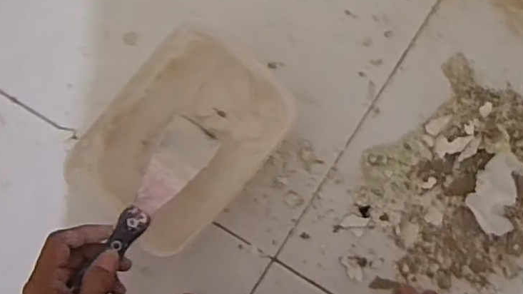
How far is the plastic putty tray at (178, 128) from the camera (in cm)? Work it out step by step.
Edges: (244, 54), (110, 208)
Physical size ≈ 19.8 cm
Size in pixels = √((244 - 110)² + (208 - 54)²) = 204 px
Focal length ≈ 560 px
Distance from the camera = focal length × physical size / size in pixels = 560 × 19.8 / 204 = 54.4 cm
